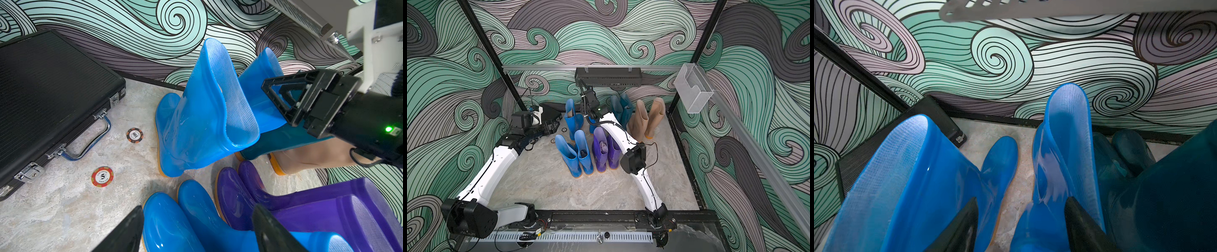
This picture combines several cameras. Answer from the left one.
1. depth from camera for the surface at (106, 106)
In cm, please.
about 34.3 cm
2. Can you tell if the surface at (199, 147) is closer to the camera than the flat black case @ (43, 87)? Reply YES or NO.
YES
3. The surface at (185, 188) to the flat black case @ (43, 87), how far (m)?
about 0.349 m
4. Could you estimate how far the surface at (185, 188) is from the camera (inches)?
about 13.2 in
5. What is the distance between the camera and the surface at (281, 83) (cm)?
about 20.3 cm
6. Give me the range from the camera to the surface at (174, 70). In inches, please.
about 19.5 in
